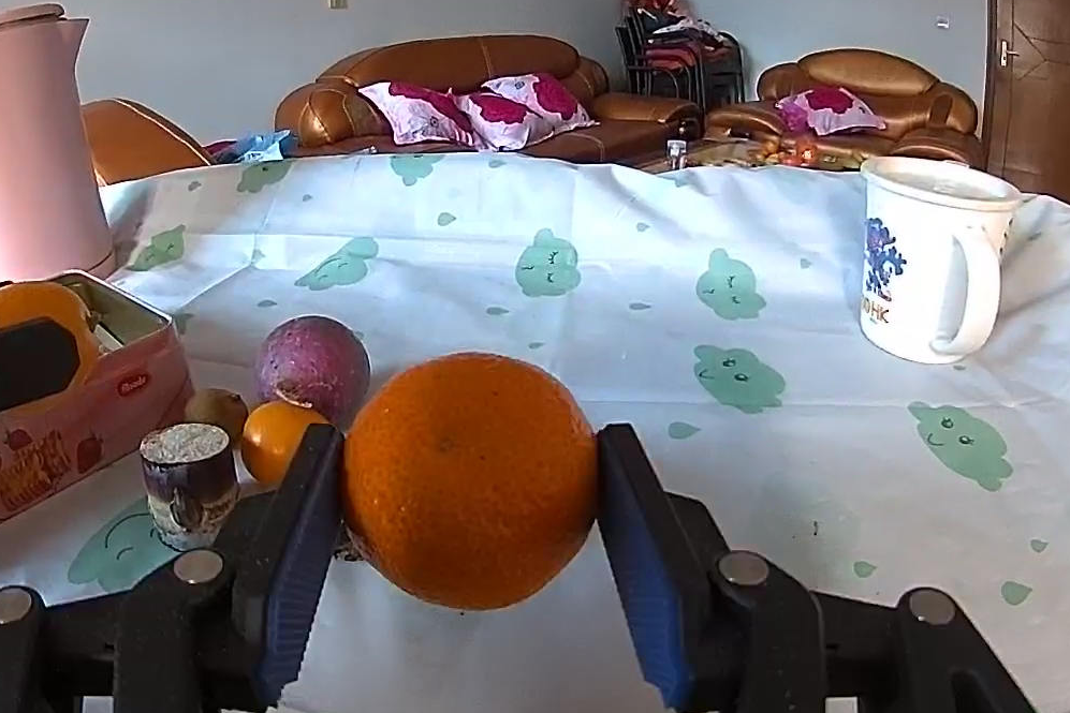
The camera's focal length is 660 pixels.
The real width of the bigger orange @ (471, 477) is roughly 43 millimeters.
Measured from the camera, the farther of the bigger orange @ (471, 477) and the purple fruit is the purple fruit.
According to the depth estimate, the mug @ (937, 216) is 267 millimeters from the camera.
